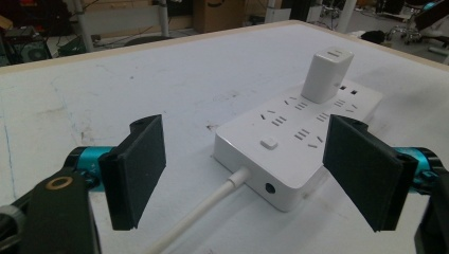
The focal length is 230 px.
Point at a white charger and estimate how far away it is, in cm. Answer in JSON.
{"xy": [330, 60], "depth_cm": 22.6}
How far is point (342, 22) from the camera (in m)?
2.10
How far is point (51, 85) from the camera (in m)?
0.30
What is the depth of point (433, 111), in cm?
31.9
